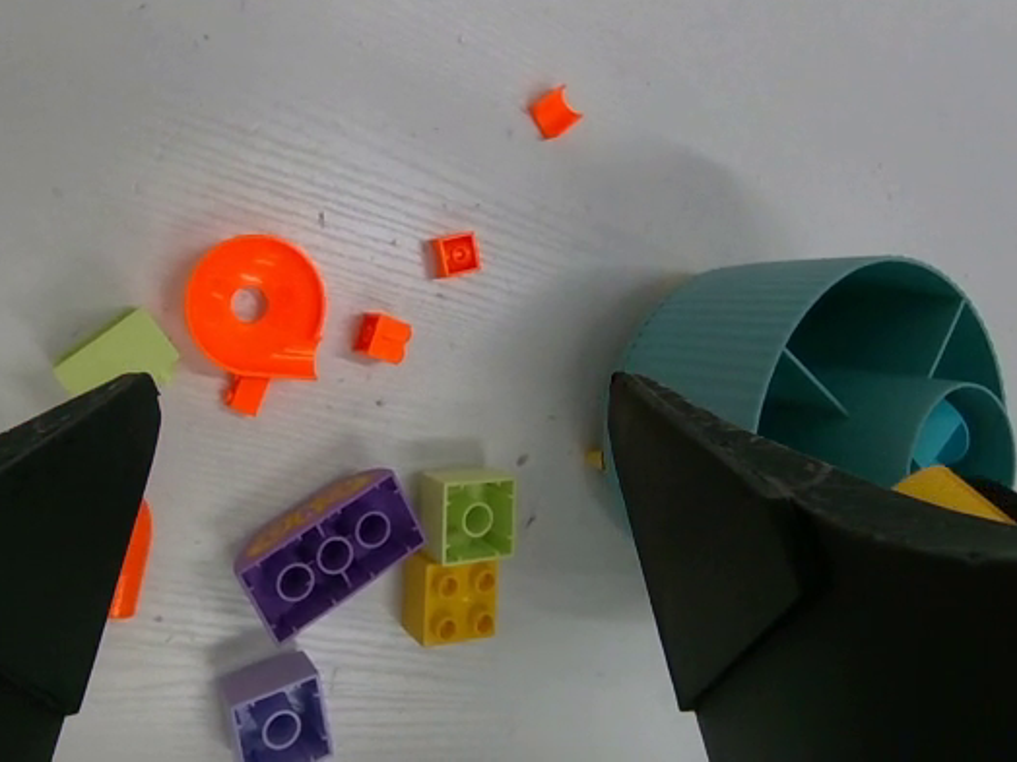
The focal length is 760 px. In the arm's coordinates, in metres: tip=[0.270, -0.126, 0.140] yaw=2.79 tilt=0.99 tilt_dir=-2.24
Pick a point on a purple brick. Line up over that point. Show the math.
Purple brick: at (352, 530)
Going straight down, the gripper lands at: (243, 366)
Error right in the picture ≈ 0.038 m
Error up in the picture ≈ -0.059 m
Picture right, in the arm's axes = (cos(yaw), sin(yaw)) = (cos(2.79), sin(2.79)) = (-0.939, 0.344)
Picture up, in the arm's axes = (-sin(yaw), cos(yaw)) = (-0.344, -0.939)
Move = error right × picture right + error up × picture up = 0.038 × (-0.939, 0.344) + (-0.059) × (-0.344, -0.939) = (-0.015, 0.068) m
New position = tip + move = (0.270, -0.126) + (-0.015, 0.068) = (0.255, -0.058) m
Length of the move = √((-0.015)² + 0.068²) = 0.070 m
Already lined up (within 0.02 m)? 0.070 ≥ 0.02, so no
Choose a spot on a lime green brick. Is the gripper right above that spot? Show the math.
Lime green brick: at (464, 501)
Going straight down, the gripper lands at: (243, 366)
Error right in the picture ≈ 0.084 m
Error up in the picture ≈ -0.054 m
Picture right, in the arm's axes = (cos(yaw), sin(yaw)) = (cos(2.79), sin(2.79)) = (-0.939, 0.344)
Picture up, in the arm's axes = (-sin(yaw), cos(yaw)) = (-0.344, -0.939)
Move = error right × picture right + error up × picture up = 0.084 × (-0.939, 0.344) + (-0.054) × (-0.344, -0.939) = (-0.060, 0.080) m
New position = tip + move = (0.270, -0.126) + (-0.060, 0.080) = (0.210, -0.046) m
Length of the move = √((-0.060)² + 0.080²) = 0.100 m
Lined up (within 0.02 m)? 0.100 ≥ 0.02, so no
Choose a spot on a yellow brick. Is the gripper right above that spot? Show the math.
Yellow brick: at (451, 598)
Going straight down, the gripper lands at: (243, 366)
Error right in the picture ≈ 0.078 m
Error up in the picture ≈ -0.091 m
Picture right, in the arm's axes = (cos(yaw), sin(yaw)) = (cos(2.79), sin(2.79)) = (-0.939, 0.344)
Picture up, in the arm's axes = (-sin(yaw), cos(yaw)) = (-0.344, -0.939)
Move = error right × picture right + error up × picture up = 0.078 × (-0.939, 0.344) + (-0.091) × (-0.344, -0.939) = (-0.042, 0.112) m
New position = tip + move = (0.270, -0.126) + (-0.042, 0.112) = (0.228, -0.014) m
Length of the move = √((-0.042)² + 0.112²) = 0.120 m
Lined up (within 0.02 m)? 0.120 ≥ 0.02, so no
